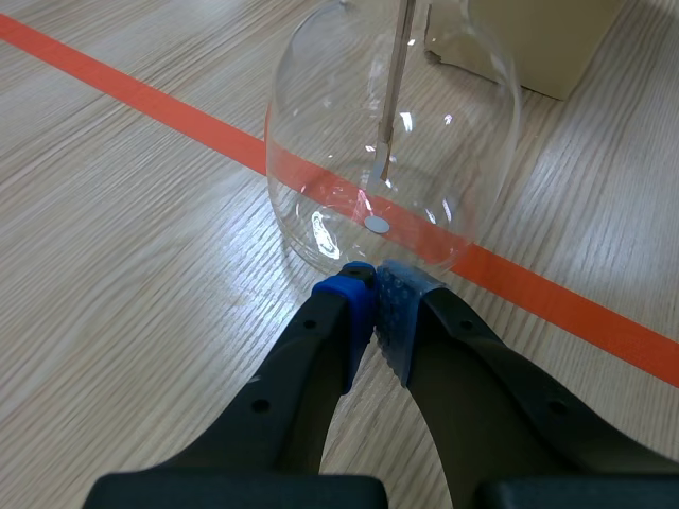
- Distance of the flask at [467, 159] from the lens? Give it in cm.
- 22.3 cm.
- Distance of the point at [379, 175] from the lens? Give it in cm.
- 21.4 cm.
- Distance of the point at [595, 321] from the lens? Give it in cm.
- 17.6 cm.
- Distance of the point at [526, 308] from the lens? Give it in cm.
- 17.9 cm.
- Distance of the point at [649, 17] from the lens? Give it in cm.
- 31.2 cm.
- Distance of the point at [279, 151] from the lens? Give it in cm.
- 22.0 cm.
